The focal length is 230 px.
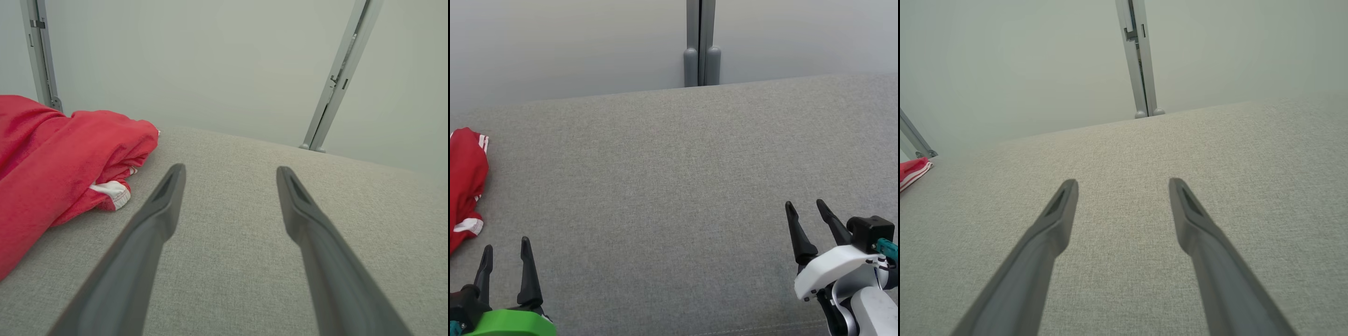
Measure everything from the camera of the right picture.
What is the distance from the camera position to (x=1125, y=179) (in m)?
0.309

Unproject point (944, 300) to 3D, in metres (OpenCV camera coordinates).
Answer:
(-0.188, 0.138, 0.227)

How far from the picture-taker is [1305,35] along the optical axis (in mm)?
652

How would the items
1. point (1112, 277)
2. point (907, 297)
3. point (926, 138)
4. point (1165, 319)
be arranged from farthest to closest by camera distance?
point (926, 138) → point (907, 297) → point (1112, 277) → point (1165, 319)

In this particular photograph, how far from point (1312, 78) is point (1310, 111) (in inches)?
19.31

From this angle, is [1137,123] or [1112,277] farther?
[1137,123]

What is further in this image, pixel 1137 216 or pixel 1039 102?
pixel 1039 102

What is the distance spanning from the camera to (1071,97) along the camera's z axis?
0.816 m

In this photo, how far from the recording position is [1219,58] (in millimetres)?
705

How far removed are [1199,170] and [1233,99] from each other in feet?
1.953

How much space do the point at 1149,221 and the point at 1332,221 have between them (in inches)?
6.51

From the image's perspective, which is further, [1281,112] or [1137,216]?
[1281,112]

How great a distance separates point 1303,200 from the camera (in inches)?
9.12

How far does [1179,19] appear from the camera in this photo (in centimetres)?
65.3

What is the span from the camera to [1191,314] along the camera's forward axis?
0.583 ft

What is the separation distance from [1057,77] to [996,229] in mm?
630

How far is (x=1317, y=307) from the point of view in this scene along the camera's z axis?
16.3 centimetres

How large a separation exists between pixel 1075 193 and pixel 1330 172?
0.291m

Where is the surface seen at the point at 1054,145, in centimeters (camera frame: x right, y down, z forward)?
(-13.7, -4.5, 44.8)

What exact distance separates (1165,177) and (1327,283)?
17.6 cm

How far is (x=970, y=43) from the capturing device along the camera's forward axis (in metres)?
0.724

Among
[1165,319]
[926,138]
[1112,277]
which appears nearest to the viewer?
[1165,319]

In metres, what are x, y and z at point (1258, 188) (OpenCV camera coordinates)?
(0.147, 0.022, 0.255)
